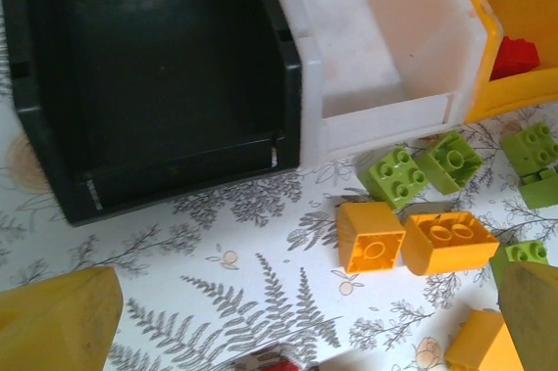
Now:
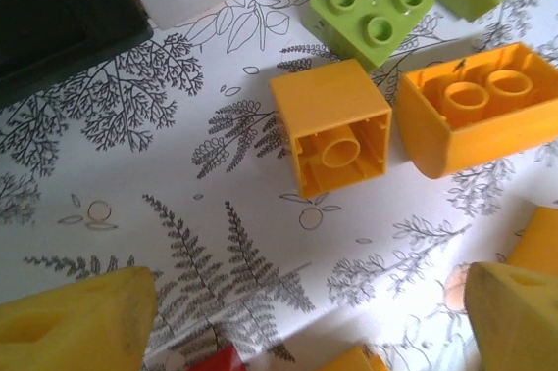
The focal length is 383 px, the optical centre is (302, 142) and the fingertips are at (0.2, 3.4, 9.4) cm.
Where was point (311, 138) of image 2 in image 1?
[364, 238]
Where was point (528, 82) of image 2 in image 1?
[471, 233]
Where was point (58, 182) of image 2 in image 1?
[211, 235]
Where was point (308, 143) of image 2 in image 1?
[362, 240]
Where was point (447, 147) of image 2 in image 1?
[430, 257]
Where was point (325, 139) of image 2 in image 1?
[369, 240]
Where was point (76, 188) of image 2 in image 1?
[221, 240]
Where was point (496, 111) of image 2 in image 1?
[455, 243]
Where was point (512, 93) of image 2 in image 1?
[463, 236]
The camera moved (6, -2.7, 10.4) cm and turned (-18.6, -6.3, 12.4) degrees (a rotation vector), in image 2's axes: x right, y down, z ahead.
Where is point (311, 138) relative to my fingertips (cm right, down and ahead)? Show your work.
Same point in image 1: (364, 238)
Lens distortion: small
Without the rotation = (364, 238) rotated by (18.6, 6.3, -12.4) degrees = (412, 93)
Parallax in x = 412 - 311 = 101 px
Pixels from centre = 412 - 302 = 110 px
Depth = (focal length * move right - pixels from centre * move ahead) / parallax = (383 * 6 - 110 * 10.4) / 101 = (2298 - 1144) / 101 = 1154 / 101 = 11.4 cm
Right of the camera = (x - centre x) * depth / focal length = (311 - 302) * 11.4 / 383 = 0.3 cm
Down from the camera = (y - centre y) * depth / focal length = (138 - 142) * 11.4 / 383 = -0.1 cm
From the fingertips = (right, down, depth) - fingertips = (0.3, -0.1, 11.4) - (0.2, 3.4, 9.4) = (0.1, -3.5, 2.0) cm
If I closed now, would that point be between the fingertips? no
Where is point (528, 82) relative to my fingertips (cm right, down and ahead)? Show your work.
Same point in image 1: (471, 233)
Lens distortion: small
Without the rotation = (471, 233) rotated by (18.6, 6.3, -12.4) degrees = (525, 64)
Parallax in y = 64 - 82 = -18 px
Pixels from centre = 64 - 142 = -78 px
Depth = (focal length * move down - pixels from centre * move ahead) / parallax = (383 * (-2.7) - (-78) * 10.4) / (-18) = (-1034.1 - (-811.2)) / (-18) = -222.9 / (-18) = 12.4 cm
Right of the camera = (x - centre x) * depth / focal length = (528 - 302) * 12.4 / 383 = 7.3 cm
Down from the camera = (y - centre y) * depth / focal length = (82 - 142) * 12.4 / 383 = -1.9 cm
From the fingertips = (right, down, depth) - fingertips = (7.3, -1.9, 12.4) - (0.2, 3.4, 9.4) = (7.1, -5.3, 3.0) cm
If I closed now, would that point be between the fingertips? no
